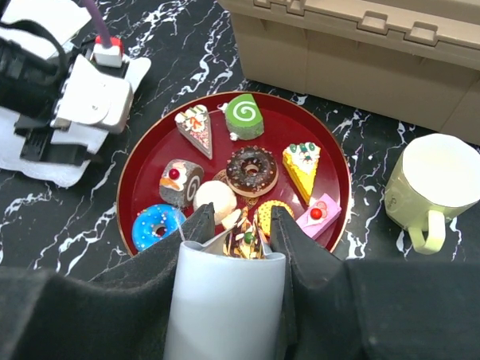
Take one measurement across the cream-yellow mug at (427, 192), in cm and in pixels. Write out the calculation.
Physical span ≈ 11.3 cm
Endpoints: (401, 226), (466, 143)
Span in the image = √((466 - 401)² + (226 - 143)²) = 105 px
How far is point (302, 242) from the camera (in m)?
0.099
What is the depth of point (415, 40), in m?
0.345
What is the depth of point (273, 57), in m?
0.480
